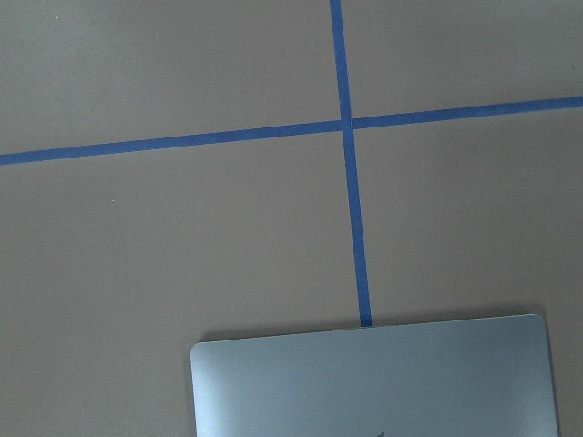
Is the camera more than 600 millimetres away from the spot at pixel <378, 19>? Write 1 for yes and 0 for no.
0
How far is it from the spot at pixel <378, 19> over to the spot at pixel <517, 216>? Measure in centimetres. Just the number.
21.5
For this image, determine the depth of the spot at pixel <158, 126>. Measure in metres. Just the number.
0.390
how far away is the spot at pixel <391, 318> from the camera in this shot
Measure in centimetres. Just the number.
37.1
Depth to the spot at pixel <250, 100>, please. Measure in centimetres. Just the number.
38.6
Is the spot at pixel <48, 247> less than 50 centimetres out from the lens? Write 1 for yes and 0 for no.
1
